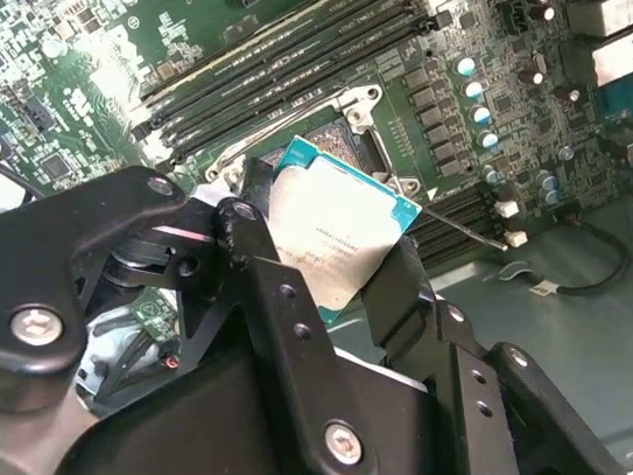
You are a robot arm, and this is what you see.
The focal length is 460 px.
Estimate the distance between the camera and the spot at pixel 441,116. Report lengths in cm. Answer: Approximately 24.5 centimetres.
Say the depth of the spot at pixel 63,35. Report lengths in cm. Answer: 21.6 centimetres or so.
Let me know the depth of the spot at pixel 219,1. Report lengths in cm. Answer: 21.5 centimetres from the camera.
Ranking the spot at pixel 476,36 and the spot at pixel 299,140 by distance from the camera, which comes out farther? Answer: The spot at pixel 476,36, by depth.
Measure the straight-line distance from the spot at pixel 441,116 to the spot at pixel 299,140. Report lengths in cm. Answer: I'd say 13.9 centimetres.
